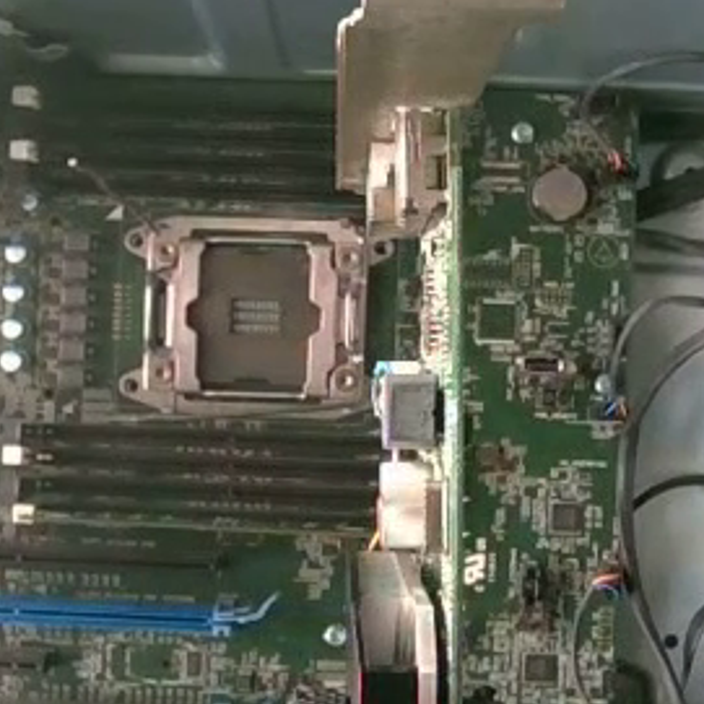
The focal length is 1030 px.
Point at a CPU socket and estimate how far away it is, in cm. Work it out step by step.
Location: (250, 297)
Opposite edges: (146, 313), (362, 321)
Size in pixels = √((362 - 146)² + (321 - 313)²) = 216 px
Physical size ≈ 8.2 cm
Depth = focal length · physical size / size in pixels = 1030 · 8.2 / 216 = 39.1 cm
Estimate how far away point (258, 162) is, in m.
0.391
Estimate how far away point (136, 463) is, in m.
0.390
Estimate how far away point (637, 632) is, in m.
0.397
